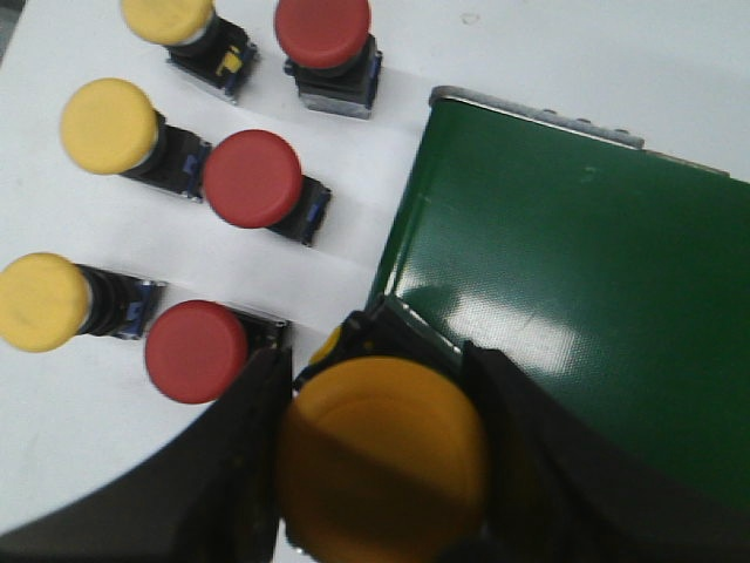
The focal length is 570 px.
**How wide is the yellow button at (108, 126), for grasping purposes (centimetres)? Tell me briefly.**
Edge to edge, the yellow button at (108, 126) spans 3.7 cm.

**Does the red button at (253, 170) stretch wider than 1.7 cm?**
yes

